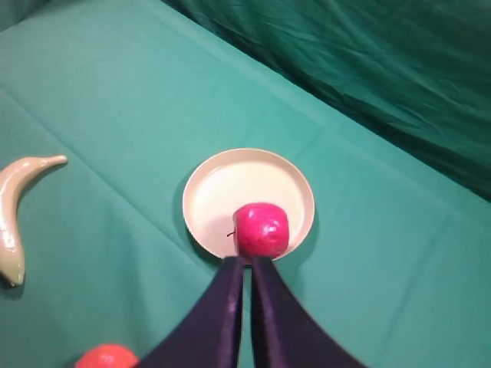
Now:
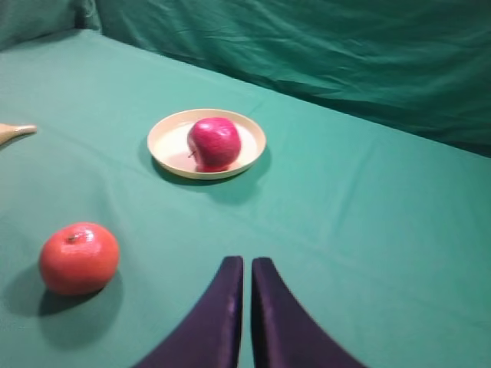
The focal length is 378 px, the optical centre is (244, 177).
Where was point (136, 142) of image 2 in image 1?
[171, 189]
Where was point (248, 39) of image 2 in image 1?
[316, 40]
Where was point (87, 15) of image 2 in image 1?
out of view
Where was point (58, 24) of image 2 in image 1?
out of view
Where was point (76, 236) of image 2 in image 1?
out of view
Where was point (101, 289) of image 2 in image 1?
out of view
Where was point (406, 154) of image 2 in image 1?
[480, 241]
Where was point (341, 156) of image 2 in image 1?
[401, 236]
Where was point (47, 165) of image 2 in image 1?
[78, 221]
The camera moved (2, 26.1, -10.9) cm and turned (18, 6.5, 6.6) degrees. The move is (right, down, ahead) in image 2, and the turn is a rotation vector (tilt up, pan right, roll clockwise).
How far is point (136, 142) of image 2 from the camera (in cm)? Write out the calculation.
Same point in image 1: (171, 189)
Lens distortion: small
With the camera's turn undone = (171, 189) rotated by (-18, -6.5, -6.6) degrees = (128, 328)
Shift in y = 328 − 142 = 186 px
Pixels from centre = 328 − 177 = 151 px
Depth = (focal length × move down − pixels from centre × move ahead) ÷ shift = (378 × 26.1 − 151 × (-10.9)) ÷ 186 = (9865.8 − (-1645.9)) ÷ 186 = 11511.7 ÷ 186 = 61.9 cm
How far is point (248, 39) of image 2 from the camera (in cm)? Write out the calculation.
Same point in image 1: (316, 40)
Lens distortion: small
With the camera's turn undone = (316, 40) rotated by (-18, -6.5, -6.6) degrees = (261, 161)
Shift in y = 161 − 39 = 122 px
Pixels from centre = 161 − 177 = -16 px
Depth = (focal length × move down − pixels from centre × move ahead) ÷ shift = (378 × 26.1 − (-16) × (-10.9)) ÷ 122 = (9865.8 − 174.4) ÷ 122 = 9691.4 ÷ 122 = 79.4 cm
